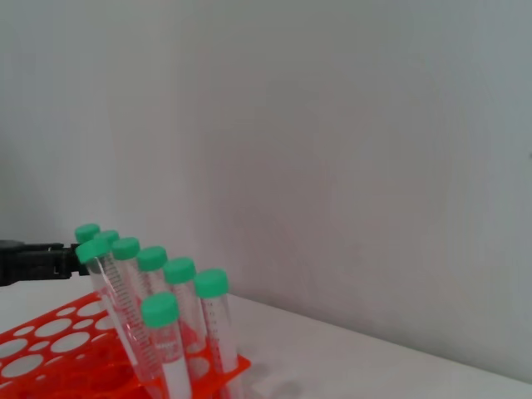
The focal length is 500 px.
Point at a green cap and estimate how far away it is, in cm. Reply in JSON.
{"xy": [160, 309], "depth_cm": 32.2}
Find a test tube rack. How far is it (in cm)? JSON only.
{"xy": [78, 362], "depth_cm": 44.5}
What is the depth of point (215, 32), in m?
0.457
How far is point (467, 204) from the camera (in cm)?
38.0
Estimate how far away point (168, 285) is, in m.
0.375
